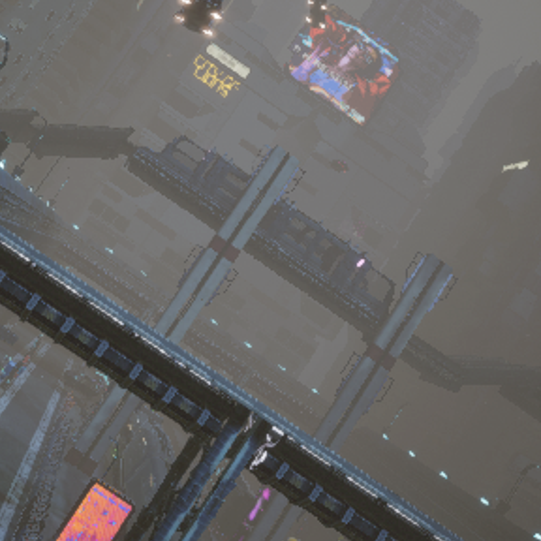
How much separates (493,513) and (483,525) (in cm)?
142

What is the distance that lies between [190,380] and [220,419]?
252 cm

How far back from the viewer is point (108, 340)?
19.3m

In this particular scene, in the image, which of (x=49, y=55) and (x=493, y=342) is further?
(x=493, y=342)

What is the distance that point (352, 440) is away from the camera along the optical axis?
7094cm

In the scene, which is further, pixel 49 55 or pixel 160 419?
pixel 49 55

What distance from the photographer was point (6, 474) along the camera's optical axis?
3295 centimetres

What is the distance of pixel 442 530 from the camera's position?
24.3 metres

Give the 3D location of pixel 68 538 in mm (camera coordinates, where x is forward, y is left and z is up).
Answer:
(30741, 10636, -13813)

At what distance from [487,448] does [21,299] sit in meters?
73.4

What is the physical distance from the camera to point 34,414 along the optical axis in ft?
150

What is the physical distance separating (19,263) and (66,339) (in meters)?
2.91

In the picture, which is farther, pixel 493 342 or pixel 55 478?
pixel 493 342

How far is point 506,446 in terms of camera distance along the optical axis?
266 ft

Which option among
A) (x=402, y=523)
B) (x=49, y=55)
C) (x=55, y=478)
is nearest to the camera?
(x=402, y=523)

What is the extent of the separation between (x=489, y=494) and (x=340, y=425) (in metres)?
34.9

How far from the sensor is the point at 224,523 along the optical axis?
51.3m

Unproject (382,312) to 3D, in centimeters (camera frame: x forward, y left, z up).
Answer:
(4819, -792, -302)

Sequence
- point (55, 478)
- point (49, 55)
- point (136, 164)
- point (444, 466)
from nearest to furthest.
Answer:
point (55, 478) → point (136, 164) → point (49, 55) → point (444, 466)

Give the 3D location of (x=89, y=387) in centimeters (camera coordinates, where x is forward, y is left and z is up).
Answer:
(5730, 1798, -1140)

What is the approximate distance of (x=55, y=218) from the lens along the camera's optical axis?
54.0 meters

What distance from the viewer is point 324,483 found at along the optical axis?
21.2 meters

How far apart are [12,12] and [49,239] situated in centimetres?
2689
